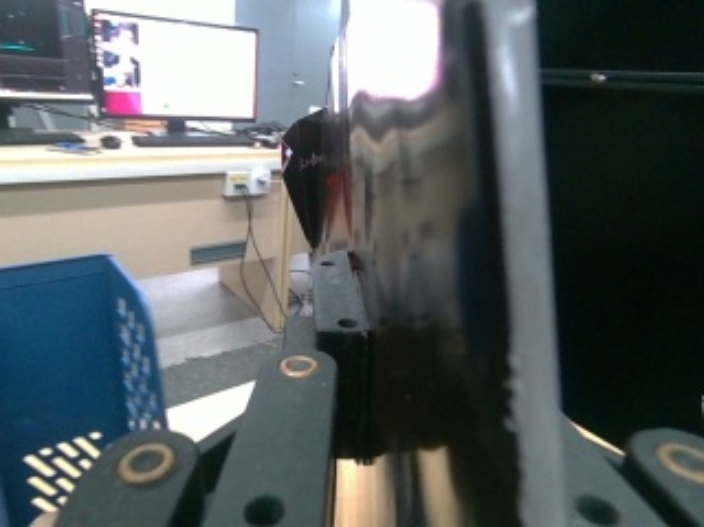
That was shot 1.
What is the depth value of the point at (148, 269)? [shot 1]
156 cm.
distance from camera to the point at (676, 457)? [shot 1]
6 cm.
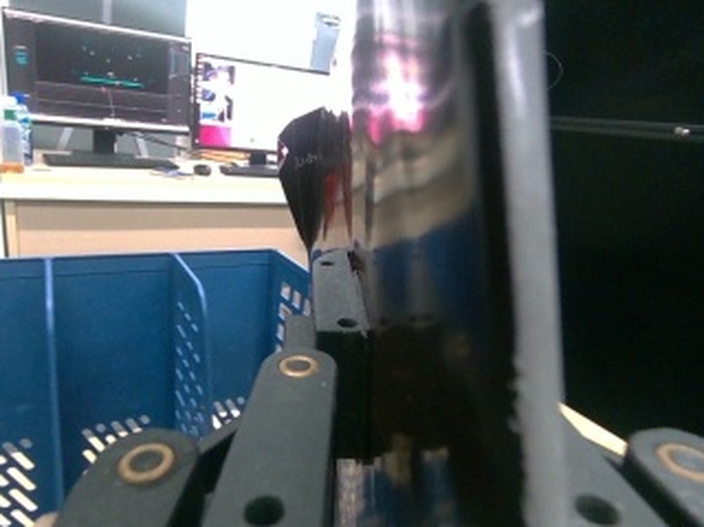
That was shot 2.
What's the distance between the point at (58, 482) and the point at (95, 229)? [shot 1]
125 cm.
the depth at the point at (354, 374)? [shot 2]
9 cm.
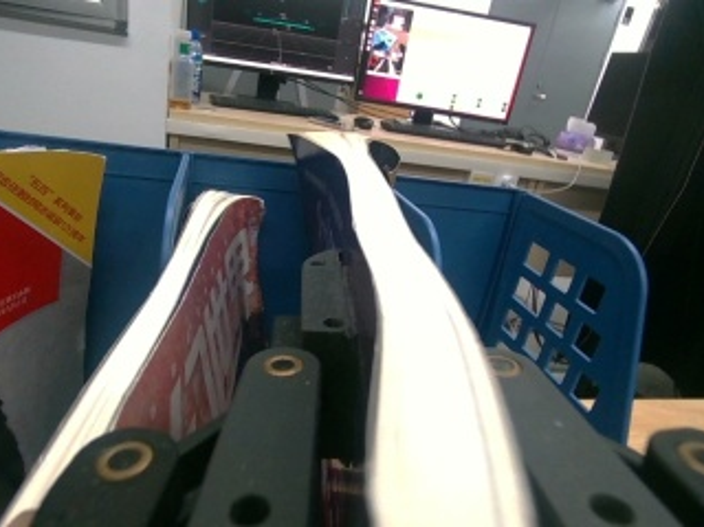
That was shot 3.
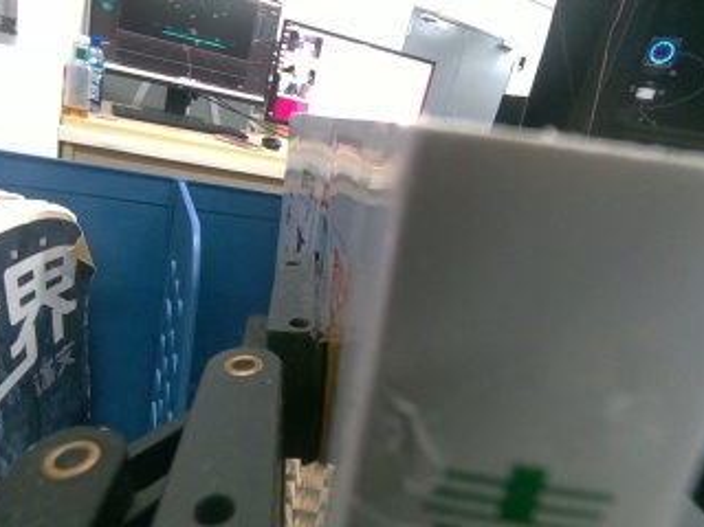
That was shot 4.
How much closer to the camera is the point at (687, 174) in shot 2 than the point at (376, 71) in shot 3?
51 cm.
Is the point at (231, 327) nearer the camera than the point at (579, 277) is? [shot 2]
Yes.
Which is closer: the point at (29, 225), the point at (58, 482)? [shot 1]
The point at (58, 482).
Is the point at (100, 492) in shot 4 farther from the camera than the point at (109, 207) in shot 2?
No.
